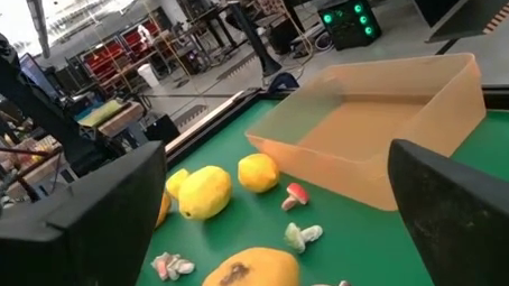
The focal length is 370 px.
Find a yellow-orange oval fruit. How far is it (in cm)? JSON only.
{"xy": [258, 275], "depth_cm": 27.9}
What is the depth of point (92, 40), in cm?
501.6
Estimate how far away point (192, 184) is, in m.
0.503
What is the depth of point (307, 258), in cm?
34.7
